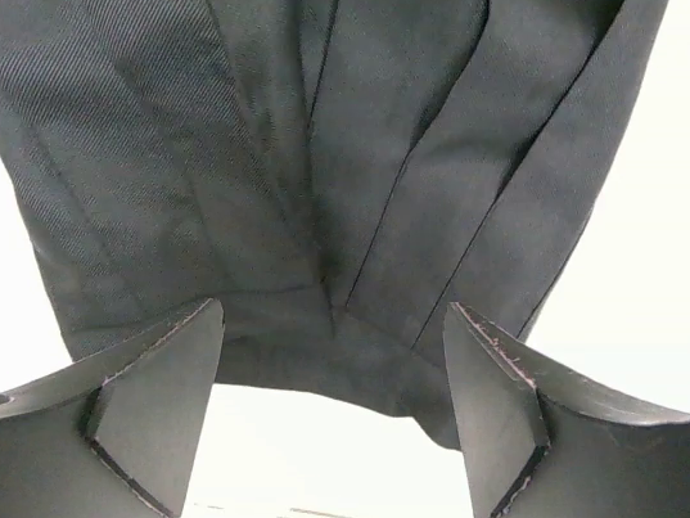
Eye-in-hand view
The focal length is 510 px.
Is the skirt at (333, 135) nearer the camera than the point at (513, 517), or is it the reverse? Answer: From the camera's viewpoint, the closer of the skirt at (333, 135) and the point at (513, 517) is the point at (513, 517).
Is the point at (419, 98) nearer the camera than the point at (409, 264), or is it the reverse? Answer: From the camera's viewpoint, the closer of the point at (419, 98) and the point at (409, 264) is the point at (419, 98).
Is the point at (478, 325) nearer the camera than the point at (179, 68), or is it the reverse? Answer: From the camera's viewpoint, the closer of the point at (478, 325) and the point at (179, 68) is the point at (478, 325).
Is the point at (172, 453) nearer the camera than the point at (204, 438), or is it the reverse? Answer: From the camera's viewpoint, the closer of the point at (172, 453) and the point at (204, 438) is the point at (172, 453).
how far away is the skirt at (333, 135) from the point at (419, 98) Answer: A straight line from the point at (419, 98) to the skirt at (333, 135) would be 1.4 inches long.
